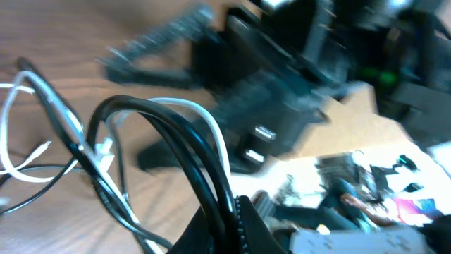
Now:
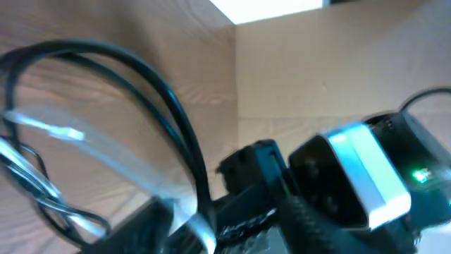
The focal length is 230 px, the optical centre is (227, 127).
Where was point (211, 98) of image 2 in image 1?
hidden
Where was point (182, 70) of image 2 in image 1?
hidden
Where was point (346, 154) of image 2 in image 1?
moved
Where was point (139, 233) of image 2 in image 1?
on the gripper
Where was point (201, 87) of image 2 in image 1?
hidden
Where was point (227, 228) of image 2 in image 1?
moved
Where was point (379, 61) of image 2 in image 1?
out of view
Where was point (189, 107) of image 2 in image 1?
hidden
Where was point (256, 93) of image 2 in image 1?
hidden
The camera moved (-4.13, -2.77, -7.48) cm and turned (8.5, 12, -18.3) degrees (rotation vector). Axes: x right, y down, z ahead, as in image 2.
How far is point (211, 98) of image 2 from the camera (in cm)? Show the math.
In image 1: hidden, so can't triangulate
Estimated depth ~ 78.7 cm
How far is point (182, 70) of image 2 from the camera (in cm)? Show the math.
In image 1: hidden, so can't triangulate
Estimated depth ~ 61.9 cm
